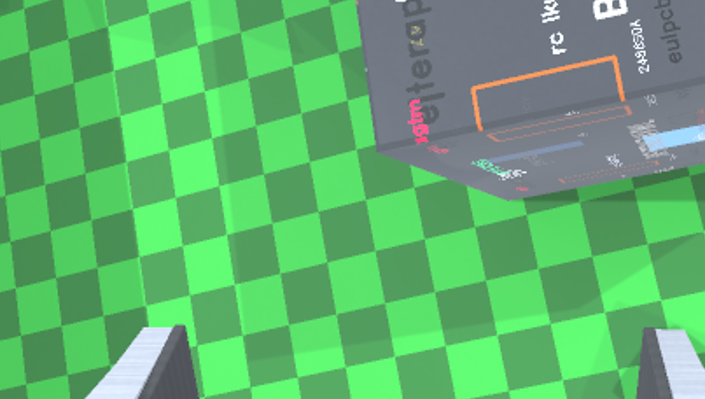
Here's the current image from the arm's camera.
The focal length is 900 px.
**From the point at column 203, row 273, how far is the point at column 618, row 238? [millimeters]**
98 mm

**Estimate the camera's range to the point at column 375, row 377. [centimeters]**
20.3 cm

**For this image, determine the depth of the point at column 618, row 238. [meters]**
0.184 m

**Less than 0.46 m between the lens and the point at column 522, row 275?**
yes

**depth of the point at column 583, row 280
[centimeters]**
18.6 cm

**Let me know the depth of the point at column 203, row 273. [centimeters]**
22.2 cm

